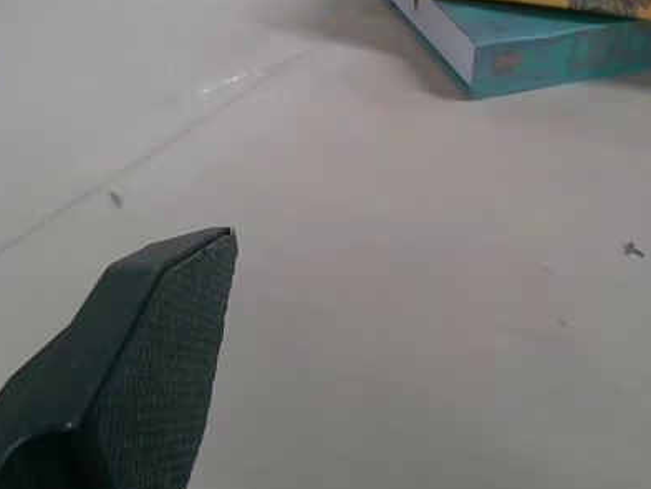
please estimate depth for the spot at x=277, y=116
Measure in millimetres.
312 mm

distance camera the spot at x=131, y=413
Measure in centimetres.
6.9 cm

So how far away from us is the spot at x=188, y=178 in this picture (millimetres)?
282 mm

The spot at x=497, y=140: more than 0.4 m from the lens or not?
no

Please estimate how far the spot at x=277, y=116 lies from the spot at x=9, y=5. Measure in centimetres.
22.2 cm

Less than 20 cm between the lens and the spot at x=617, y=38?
no

